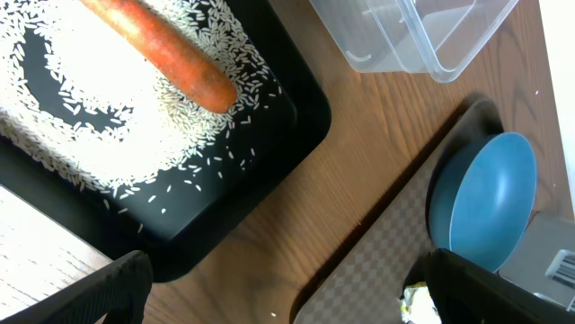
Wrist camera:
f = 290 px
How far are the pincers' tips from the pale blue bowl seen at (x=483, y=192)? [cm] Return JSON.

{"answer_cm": 44.1}

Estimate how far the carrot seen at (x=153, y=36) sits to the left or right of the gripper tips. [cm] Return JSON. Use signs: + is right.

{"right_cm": -8.4}

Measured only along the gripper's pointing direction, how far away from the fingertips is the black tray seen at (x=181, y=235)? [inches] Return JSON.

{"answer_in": 4.4}

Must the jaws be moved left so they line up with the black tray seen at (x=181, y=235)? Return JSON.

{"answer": true}

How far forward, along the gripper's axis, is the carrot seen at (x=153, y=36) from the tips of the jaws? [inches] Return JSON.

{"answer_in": 4.9}

